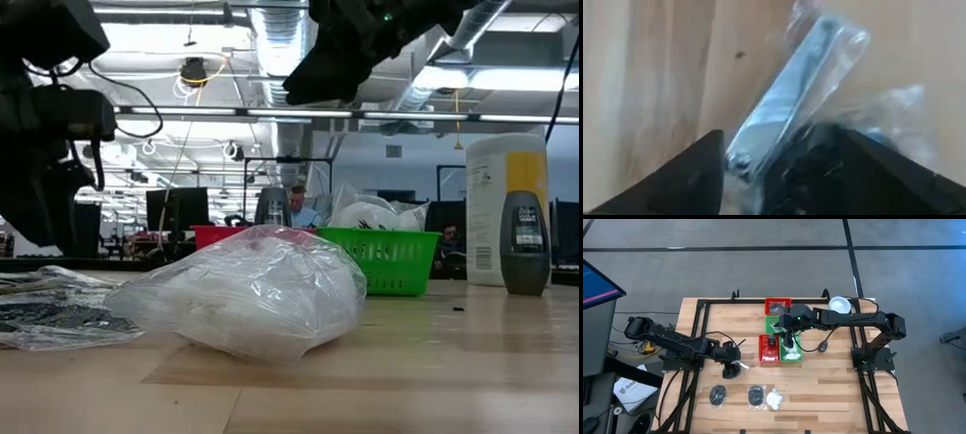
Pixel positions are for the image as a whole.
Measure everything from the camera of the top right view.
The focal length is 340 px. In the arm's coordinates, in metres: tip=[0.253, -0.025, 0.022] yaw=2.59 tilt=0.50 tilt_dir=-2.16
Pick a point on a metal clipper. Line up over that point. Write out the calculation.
Metal clipper: at (798, 95)
Going straight down, the gripper lands at: (782, 140)
Offset right in the image ≈ 0.007 m
Offset up in the image ≈ 0.017 m
Image right, in the arm's axes = (cos(yaw), sin(yaw)) = (cos(2.59), sin(2.59)) = (-0.852, 0.524)
Image up, in the arm's axes = (-sin(yaw), cos(yaw)) = (-0.524, -0.852)
Move = offset right × image right + offset up × image up = 0.007 × (-0.852, 0.524) + 0.017 × (-0.524, -0.852) = (-0.015, -0.011) m
Target = tip + move = (0.253, -0.025) + (-0.015, -0.011) = (0.238, -0.036) m
Distance to move = √((-0.015)² + (-0.011)²) = 0.019 m
Lined up before moving (within 0.02 m)? 0.019 < 0.02, so yes
